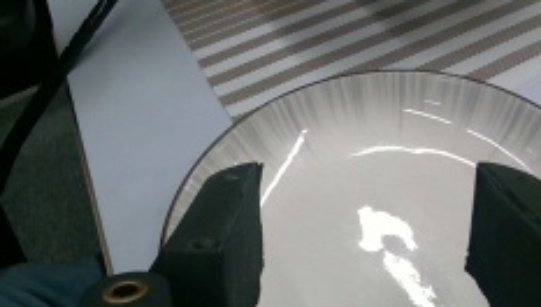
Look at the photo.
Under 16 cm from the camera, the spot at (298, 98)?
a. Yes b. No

b.

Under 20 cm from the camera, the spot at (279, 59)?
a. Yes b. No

b.

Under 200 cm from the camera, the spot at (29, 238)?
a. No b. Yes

b.

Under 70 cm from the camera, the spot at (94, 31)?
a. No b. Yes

b.

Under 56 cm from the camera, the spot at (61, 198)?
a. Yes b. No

b.

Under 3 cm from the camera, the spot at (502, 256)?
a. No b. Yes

a.

